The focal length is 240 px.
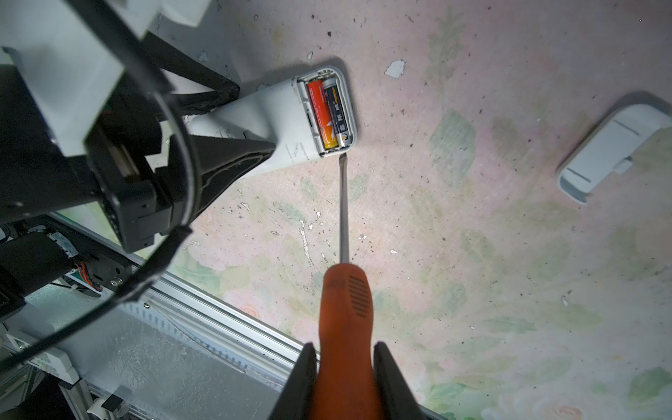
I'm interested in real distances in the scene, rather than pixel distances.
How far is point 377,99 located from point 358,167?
1.92 inches

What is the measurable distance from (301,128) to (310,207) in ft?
0.233

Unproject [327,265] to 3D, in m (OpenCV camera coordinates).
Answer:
(-0.015, 0.044, 0.247)

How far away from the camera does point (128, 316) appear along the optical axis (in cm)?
38.5

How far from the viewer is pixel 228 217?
24.7cm

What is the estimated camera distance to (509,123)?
158mm

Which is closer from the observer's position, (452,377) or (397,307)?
(397,307)

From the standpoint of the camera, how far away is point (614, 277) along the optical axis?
187 millimetres

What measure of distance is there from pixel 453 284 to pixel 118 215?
240mm

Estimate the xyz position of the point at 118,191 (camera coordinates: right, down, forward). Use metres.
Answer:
(-0.087, -0.011, 0.092)

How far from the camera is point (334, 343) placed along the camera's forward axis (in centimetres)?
7.4

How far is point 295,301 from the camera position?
283 millimetres

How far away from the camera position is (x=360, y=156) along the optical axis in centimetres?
18.9

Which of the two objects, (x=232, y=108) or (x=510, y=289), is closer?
(x=232, y=108)

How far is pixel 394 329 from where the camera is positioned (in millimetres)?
266

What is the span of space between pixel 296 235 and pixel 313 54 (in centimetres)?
14.5

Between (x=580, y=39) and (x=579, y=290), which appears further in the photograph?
(x=579, y=290)
